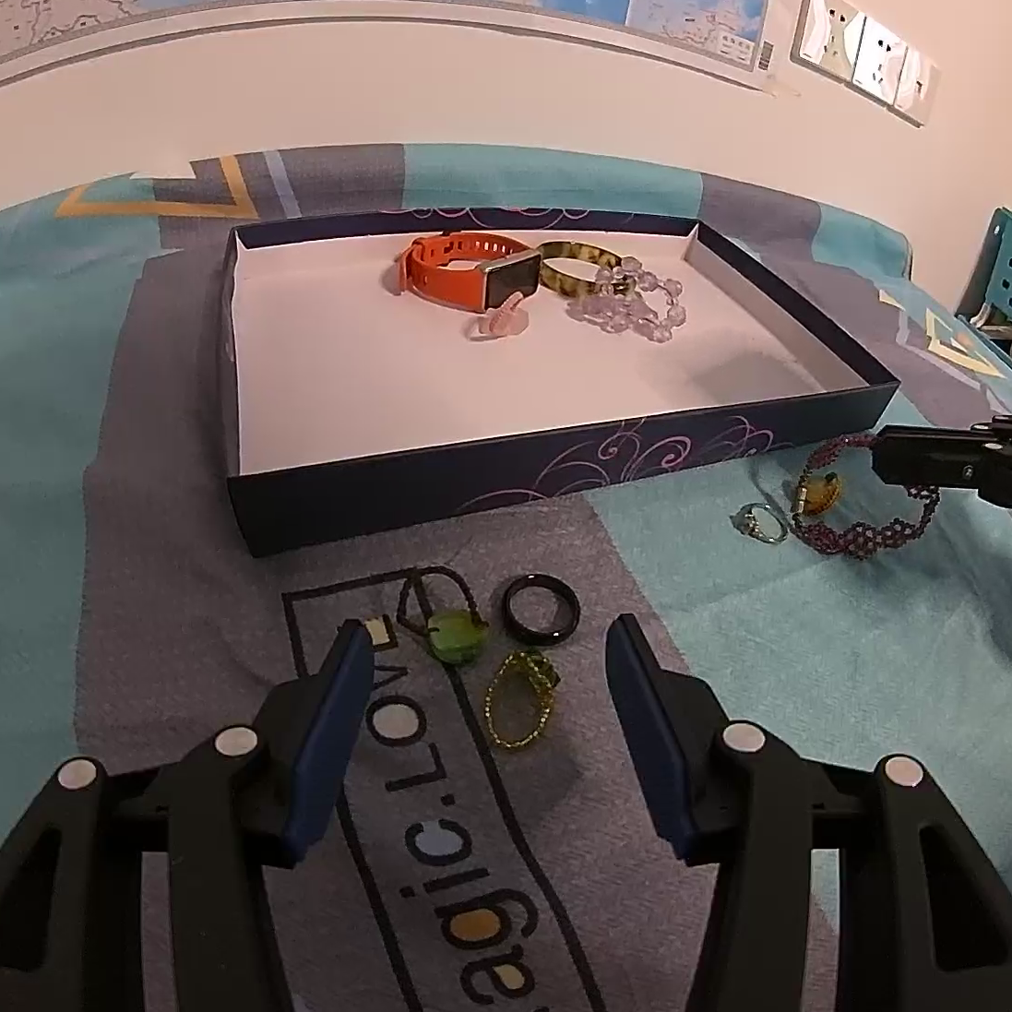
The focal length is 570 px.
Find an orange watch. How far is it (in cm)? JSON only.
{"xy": [506, 267], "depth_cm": 25.0}
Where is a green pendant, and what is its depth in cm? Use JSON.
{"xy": [454, 634], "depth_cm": 14.3}
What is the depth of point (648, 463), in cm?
19.1
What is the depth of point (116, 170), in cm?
27.6
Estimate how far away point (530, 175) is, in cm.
36.6
